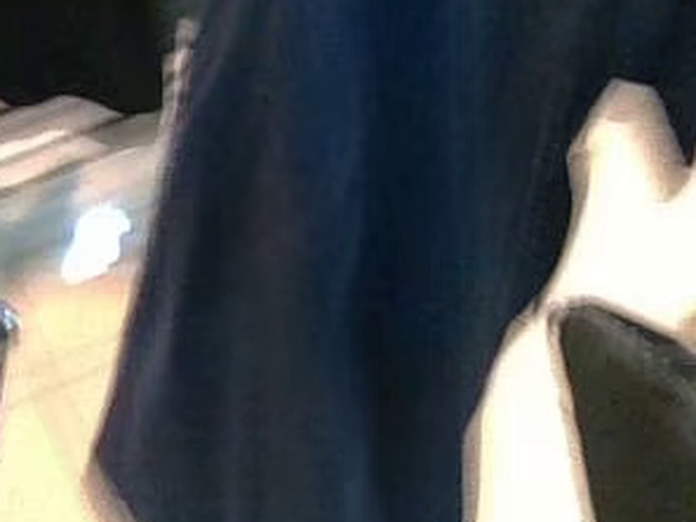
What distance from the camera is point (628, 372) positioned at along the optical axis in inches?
3.86

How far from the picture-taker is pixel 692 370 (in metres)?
0.092

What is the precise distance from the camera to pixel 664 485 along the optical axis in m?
0.091

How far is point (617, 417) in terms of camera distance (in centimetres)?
10.0

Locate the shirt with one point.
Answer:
[429,170]

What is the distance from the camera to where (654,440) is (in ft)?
0.304
